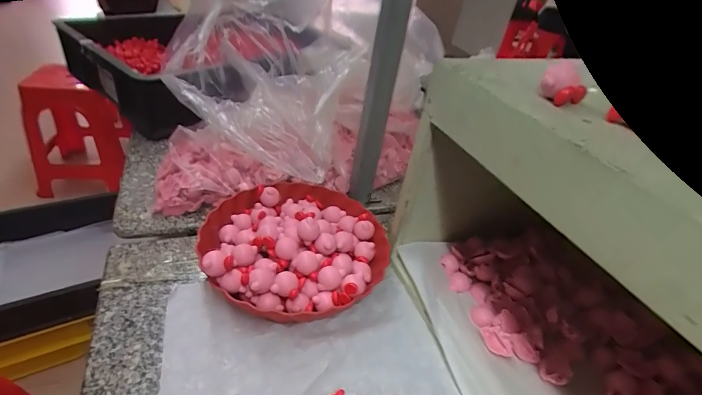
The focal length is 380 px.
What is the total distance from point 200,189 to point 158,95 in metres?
0.22

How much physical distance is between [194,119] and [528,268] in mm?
565

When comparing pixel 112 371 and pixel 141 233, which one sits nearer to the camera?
pixel 112 371

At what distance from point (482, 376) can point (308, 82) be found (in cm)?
47.6

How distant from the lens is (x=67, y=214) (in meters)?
1.25

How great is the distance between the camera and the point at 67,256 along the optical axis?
4.181 feet

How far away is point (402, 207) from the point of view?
49.3cm

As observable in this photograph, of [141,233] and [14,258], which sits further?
[14,258]

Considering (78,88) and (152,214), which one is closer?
(152,214)

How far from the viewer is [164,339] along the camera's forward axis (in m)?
0.40

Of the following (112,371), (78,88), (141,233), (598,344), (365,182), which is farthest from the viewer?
(78,88)

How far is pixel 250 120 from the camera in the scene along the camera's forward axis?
0.58 m

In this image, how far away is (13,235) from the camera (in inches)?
46.67

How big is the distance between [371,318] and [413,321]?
0.05 meters

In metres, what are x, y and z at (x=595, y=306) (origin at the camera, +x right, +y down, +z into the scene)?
(0.315, 0.141, 0.498)

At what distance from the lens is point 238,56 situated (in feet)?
2.09

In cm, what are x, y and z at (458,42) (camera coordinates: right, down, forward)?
(23.1, -33.5, 83.7)

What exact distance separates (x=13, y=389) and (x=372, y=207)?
28.68 inches

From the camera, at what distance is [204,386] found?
0.37 m

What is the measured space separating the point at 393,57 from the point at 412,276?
11.40 inches

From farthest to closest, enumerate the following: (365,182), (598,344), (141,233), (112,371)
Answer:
1. (365,182)
2. (141,233)
3. (598,344)
4. (112,371)

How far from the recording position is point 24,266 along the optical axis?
121.4 centimetres

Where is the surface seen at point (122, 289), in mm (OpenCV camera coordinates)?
(-280, 113, 447)
